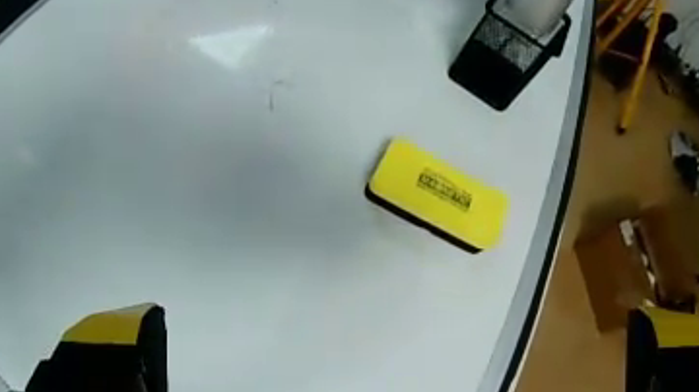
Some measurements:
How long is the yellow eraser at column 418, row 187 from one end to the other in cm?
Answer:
11.0
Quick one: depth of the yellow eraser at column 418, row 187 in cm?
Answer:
31.3
